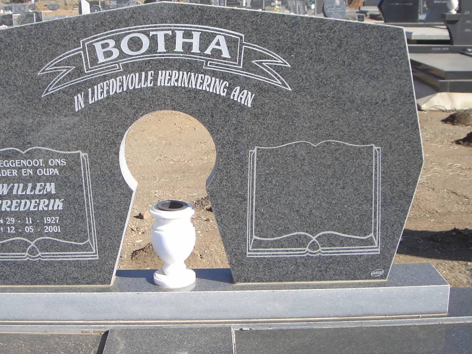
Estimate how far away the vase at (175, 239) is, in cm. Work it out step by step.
Edges: (172, 200), (175, 289)
True size ≈ 28.5 cm
Size in pixels = √((175 − 172)² + (289 − 200)²) = 89 px
Focal length ≈ 640 px
Depth = focal length × true size / size in pixels = 640 × 28.5 / 89 = 204.9 cm
